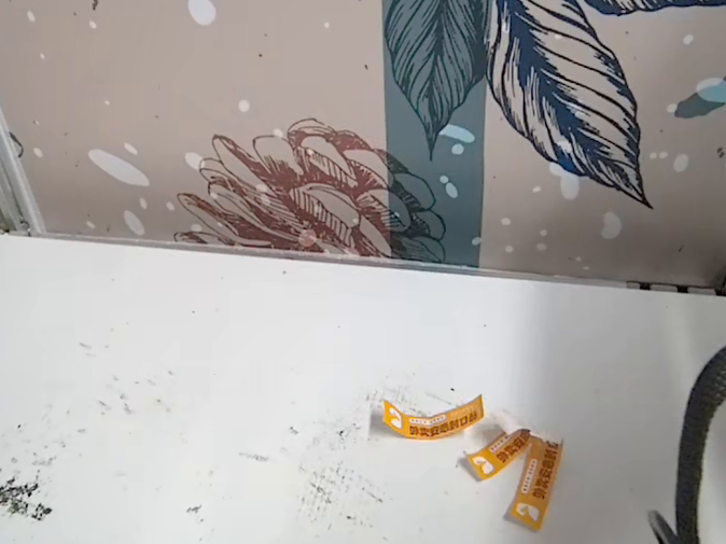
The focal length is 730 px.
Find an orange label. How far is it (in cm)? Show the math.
Location: (543, 457)
Endpoints: (523, 525), (550, 440)
Apparent size = √((550 - 523)² + (525 - 440)²) = 89 px
True size ≈ 5.9 cm
Distance = focal length · true size / apparent size = 730 · 5.9 / 89 = 48.4 cm
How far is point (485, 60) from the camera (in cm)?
57.2
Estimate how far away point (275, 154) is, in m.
0.68
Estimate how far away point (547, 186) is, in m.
0.63
